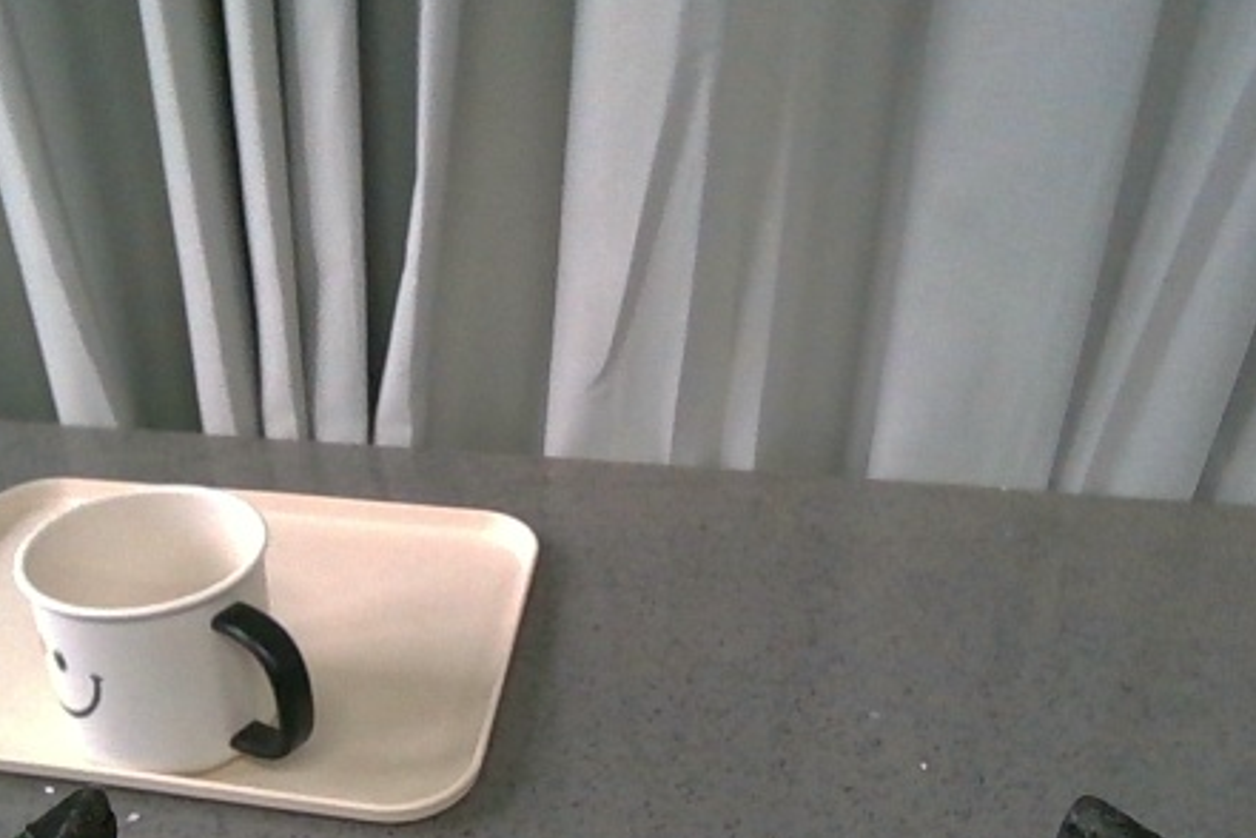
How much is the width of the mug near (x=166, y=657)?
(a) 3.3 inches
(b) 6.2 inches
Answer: a
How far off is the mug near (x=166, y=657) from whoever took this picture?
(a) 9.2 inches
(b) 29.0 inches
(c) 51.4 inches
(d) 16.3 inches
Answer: d
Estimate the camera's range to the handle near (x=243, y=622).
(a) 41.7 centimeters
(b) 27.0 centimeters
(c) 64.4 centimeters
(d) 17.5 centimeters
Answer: a
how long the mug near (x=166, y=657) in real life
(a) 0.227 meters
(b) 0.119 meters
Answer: b
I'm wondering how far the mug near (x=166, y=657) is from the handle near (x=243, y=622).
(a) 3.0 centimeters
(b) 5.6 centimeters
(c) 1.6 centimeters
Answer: a
